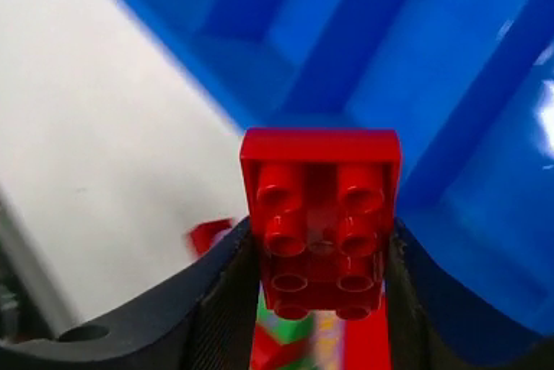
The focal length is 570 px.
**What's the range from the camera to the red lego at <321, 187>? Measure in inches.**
Depth: 5.1 in.

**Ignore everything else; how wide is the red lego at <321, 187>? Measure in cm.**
About 3.2 cm.

